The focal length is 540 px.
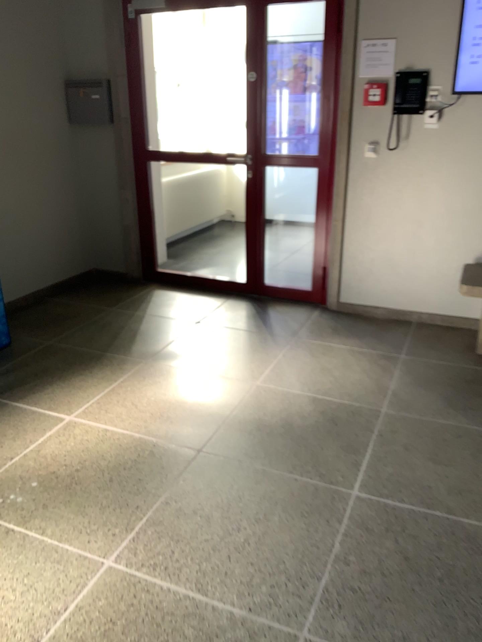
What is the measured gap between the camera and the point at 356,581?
1756 millimetres

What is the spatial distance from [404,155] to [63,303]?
107 inches

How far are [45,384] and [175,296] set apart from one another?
1565 mm

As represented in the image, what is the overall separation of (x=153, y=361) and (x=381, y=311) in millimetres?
1710

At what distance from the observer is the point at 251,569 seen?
181 centimetres

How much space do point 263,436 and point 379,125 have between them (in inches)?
86.8

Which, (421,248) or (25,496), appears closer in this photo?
(25,496)

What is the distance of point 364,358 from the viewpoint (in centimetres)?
329

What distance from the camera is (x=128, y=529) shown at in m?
1.98

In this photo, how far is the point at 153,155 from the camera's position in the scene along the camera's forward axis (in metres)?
4.39

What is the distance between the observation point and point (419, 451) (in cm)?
241

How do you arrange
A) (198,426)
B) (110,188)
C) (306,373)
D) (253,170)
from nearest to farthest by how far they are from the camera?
(198,426) < (306,373) < (253,170) < (110,188)

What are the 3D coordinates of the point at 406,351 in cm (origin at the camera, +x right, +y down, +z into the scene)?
(103, 20, 339)

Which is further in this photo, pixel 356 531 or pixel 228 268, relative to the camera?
pixel 228 268

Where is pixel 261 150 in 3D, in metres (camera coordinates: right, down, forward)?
(0.14, -1.24, 3.98)

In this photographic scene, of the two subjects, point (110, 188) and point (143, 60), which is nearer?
point (143, 60)

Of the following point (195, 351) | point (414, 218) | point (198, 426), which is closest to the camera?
point (198, 426)

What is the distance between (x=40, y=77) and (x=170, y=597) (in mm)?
3742

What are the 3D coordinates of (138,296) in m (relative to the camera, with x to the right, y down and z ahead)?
(-0.84, -0.19, 4.37)

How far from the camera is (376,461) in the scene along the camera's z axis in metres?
2.34

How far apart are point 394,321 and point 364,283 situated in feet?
1.13

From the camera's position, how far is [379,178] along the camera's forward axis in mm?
3631

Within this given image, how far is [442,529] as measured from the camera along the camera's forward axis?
197 centimetres
